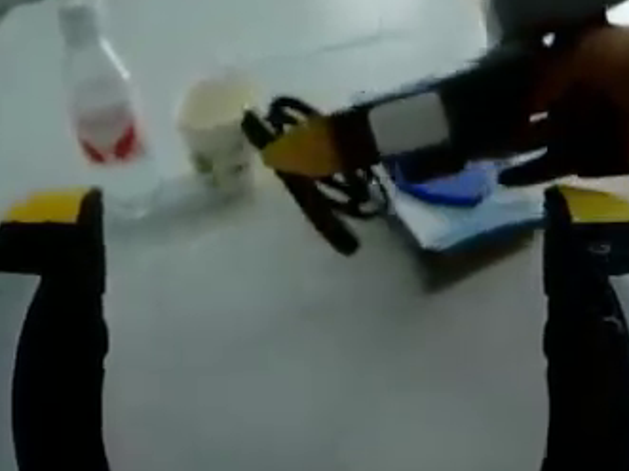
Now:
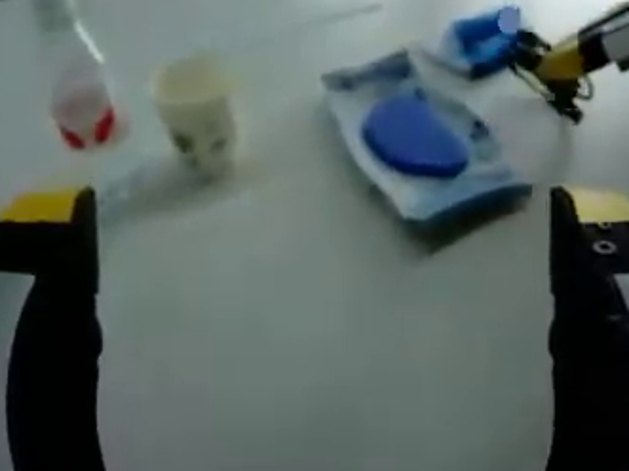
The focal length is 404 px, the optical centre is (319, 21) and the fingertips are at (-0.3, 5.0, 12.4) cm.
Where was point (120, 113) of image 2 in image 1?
[142, 130]
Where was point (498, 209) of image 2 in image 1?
[519, 241]
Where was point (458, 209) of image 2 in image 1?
[479, 240]
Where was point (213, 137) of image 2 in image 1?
[235, 160]
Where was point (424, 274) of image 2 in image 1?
[442, 303]
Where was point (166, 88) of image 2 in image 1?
[190, 110]
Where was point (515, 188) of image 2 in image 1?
[536, 221]
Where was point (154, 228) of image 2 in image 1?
[171, 247]
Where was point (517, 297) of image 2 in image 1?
[533, 328]
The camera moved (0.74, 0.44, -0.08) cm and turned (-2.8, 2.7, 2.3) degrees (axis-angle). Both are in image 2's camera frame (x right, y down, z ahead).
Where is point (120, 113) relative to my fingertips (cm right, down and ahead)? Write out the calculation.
Match in image 1: (142, 130)
Lens distortion: too large to triangulate
Depth ≈ 25.9 cm
Right of the camera ≈ -14.3 cm
Down from the camera ≈ 6.5 cm
From the fingertips = (right, down, depth) - fingertips = (-14.3, 6.5, 25.9) - (-0.3, 5.0, 12.4) = (-14.0, 1.5, 13.5) cm
Would the fingertips close on that exact spot? no
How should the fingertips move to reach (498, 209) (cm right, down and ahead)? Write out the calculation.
Match in image 1: (519, 241)
Lens distortion: too large to triangulate
Depth ≈ 25.4 cm
Right of the camera ≈ 13.2 cm
Down from the camera ≈ 13.9 cm
From the fingertips = (right, down, depth) - fingertips = (13.2, 13.9, 25.4) - (-0.3, 5.0, 12.4) = (13.5, 8.9, 13.0) cm
Would the fingertips close on that exact spot? no
